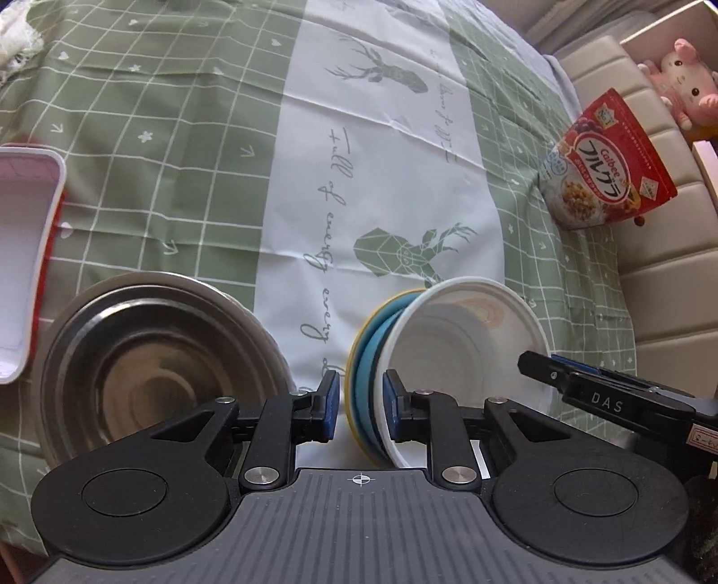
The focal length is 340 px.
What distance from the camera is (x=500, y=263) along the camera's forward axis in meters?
0.412

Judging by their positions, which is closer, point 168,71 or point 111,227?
point 111,227

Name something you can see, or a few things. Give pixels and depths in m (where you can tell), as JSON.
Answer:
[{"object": "pink plush toy", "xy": [687, 86]}, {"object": "steel bowl", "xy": [148, 373], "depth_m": 0.209}, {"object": "white bowl", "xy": [467, 355]}, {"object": "blue plate", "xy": [366, 360]}]

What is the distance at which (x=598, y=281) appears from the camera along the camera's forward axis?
1.946 feet

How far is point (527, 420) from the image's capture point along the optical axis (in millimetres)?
82

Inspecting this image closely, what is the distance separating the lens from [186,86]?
260mm

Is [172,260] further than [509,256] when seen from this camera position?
No

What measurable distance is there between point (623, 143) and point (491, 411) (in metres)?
0.615

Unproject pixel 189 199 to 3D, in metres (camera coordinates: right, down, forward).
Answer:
(-0.144, -0.082, 0.250)

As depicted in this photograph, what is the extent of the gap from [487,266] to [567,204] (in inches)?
11.14

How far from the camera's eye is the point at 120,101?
224mm

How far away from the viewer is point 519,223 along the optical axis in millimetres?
456

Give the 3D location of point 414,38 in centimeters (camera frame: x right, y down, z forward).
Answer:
(9.8, -46.7, 47.1)

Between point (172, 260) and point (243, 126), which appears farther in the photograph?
point (243, 126)

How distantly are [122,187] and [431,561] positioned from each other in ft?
1.010

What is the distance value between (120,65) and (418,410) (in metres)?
0.418

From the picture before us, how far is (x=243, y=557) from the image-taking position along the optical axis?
39 mm

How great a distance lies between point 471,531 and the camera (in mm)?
45
